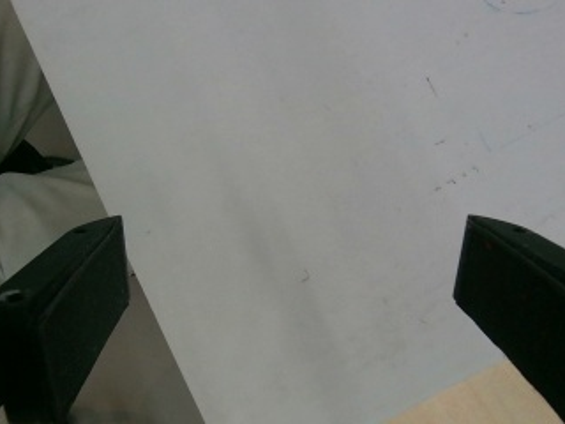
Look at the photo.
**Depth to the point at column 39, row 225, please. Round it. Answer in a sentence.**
Looking through the camera, the point at column 39, row 225 is about 36 cm away.

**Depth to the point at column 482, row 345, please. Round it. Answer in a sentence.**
Looking through the camera, the point at column 482, row 345 is about 26 cm away.

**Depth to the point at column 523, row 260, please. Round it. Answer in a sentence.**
Looking through the camera, the point at column 523, row 260 is about 8 cm away.

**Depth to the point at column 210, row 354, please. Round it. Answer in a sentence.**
Looking through the camera, the point at column 210, row 354 is about 25 cm away.

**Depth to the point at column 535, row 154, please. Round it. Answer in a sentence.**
Looking through the camera, the point at column 535, row 154 is about 27 cm away.

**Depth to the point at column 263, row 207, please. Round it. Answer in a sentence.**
Looking through the camera, the point at column 263, row 207 is about 26 cm away.

